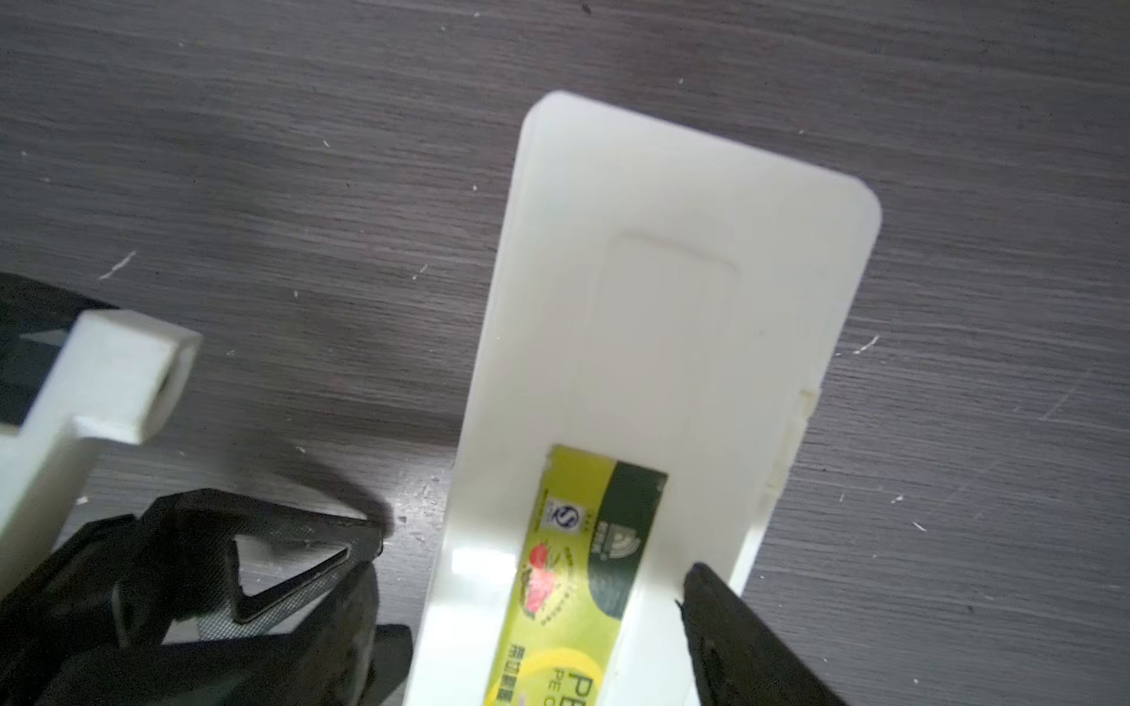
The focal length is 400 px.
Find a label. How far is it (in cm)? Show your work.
Position in the image: (598, 496)
Opposite edges: (517, 572), (626, 604)
Apparent size = √((626 − 517)² + (604 − 572)²) = 114 px
Actual size ≈ 3.0 cm
Distance = focal length × actual size ÷ apparent size = 400 × 3.0 ÷ 114 = 10.5 cm
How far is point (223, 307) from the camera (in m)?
0.187
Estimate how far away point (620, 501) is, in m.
0.102
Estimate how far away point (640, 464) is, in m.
0.100
